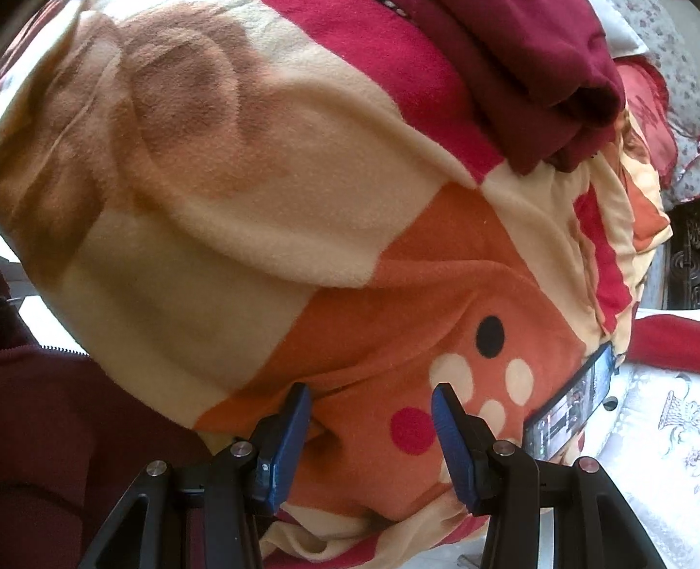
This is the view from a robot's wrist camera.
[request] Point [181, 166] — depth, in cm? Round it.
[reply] Close to 8 cm.
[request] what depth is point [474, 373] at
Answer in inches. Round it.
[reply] Roughly 7 in.
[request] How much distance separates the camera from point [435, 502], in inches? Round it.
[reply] I'd say 6 in.
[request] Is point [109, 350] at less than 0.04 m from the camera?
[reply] No.
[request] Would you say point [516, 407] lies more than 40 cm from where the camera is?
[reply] No.
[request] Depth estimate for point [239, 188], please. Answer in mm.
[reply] That's 94 mm.
